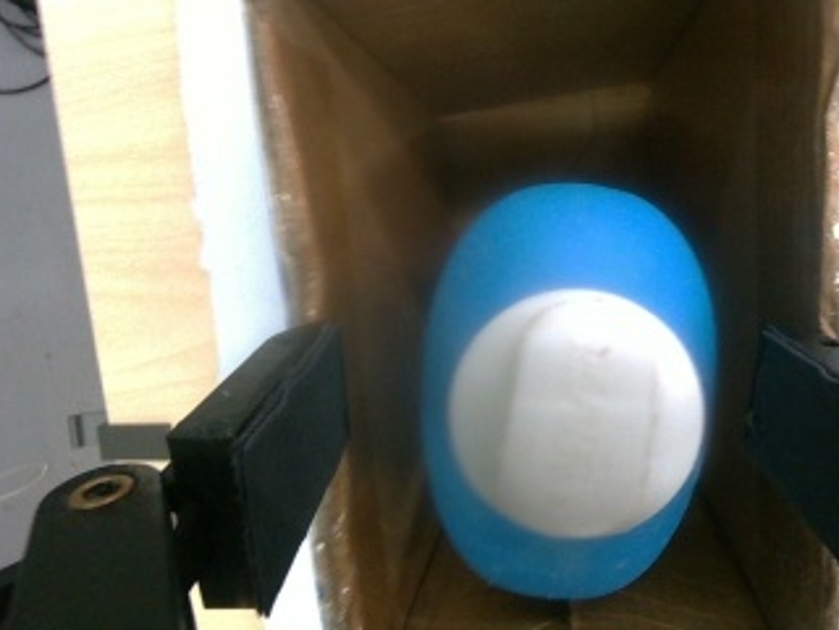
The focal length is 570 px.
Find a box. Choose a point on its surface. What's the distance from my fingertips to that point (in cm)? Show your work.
Where the fingertips would meet: pixel (539, 353), depth ~ 11.4 cm
Box: pixel (465, 85), depth ~ 20.2 cm
Ahead = object depth - fingertip depth = 20.2 - 11.4 = 8.8 cm
Right of the fingertips ~ -1.9 cm
Down from the fingertips ~ -8.9 cm
Distance = sqrt(ahead**2 + right**2 + down**2) = sqrt(8.8**2 + (-1.9)**2 + (-8.9)**2) = 12.7 cm
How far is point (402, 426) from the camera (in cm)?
15.7
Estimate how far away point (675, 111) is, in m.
0.196
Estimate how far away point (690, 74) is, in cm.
17.4
